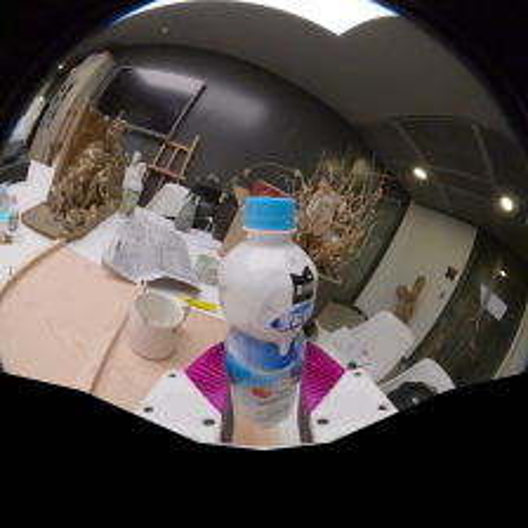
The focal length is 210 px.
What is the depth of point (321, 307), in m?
0.513
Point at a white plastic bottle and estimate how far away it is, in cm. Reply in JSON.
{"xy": [267, 284], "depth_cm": 8.9}
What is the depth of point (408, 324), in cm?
273.0
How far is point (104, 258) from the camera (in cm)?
36.2
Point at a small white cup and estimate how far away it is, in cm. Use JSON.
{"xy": [154, 319], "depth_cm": 32.6}
